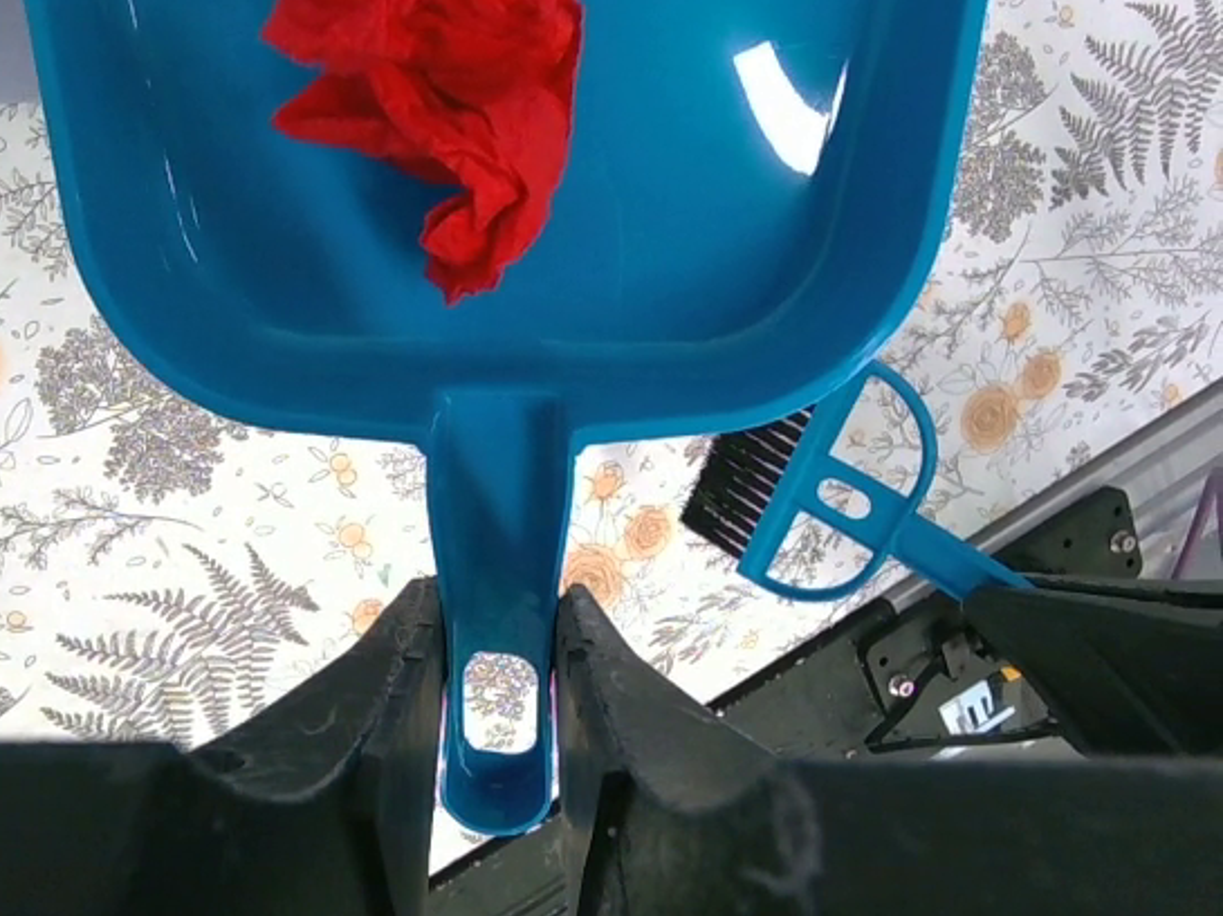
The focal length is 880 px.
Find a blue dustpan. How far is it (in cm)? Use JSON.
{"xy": [685, 180], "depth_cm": 12.4}
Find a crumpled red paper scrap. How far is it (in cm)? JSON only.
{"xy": [438, 57], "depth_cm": 10.9}
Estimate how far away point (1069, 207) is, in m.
0.491
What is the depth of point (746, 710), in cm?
51.4
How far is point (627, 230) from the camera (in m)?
0.126
